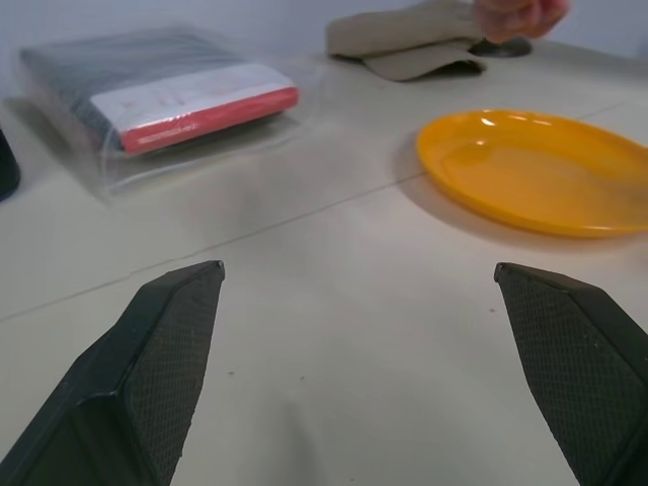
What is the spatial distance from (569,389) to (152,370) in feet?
0.240

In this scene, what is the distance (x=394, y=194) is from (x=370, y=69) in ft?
1.108

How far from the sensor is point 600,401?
6.4 cm

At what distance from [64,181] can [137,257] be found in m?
0.139

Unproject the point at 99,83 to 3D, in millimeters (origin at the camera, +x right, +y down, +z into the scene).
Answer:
(-190, -136, 333)

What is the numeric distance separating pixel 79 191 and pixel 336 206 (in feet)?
0.678

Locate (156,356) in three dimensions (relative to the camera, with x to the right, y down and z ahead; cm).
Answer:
(-2.7, 1.8, 6.5)

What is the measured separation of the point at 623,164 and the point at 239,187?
1.060ft

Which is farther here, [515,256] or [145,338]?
[515,256]

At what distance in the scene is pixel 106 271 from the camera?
243 millimetres

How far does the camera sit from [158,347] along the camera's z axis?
6.5 cm

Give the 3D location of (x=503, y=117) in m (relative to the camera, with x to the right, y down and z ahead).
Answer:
(0.175, -0.124, 0.390)

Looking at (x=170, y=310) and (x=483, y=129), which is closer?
(x=170, y=310)

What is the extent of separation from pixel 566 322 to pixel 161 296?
0.245 feet

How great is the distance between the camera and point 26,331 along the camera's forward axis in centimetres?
20.8

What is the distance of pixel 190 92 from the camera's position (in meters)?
0.332

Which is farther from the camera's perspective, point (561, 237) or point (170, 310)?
point (561, 237)

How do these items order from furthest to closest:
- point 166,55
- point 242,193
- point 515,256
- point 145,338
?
point 166,55 > point 242,193 > point 515,256 > point 145,338

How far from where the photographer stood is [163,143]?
307mm

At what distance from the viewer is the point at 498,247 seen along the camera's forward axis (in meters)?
0.262

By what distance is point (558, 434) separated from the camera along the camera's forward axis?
0.076m

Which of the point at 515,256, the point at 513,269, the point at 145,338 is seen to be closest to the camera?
the point at 145,338

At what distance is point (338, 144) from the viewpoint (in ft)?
1.251
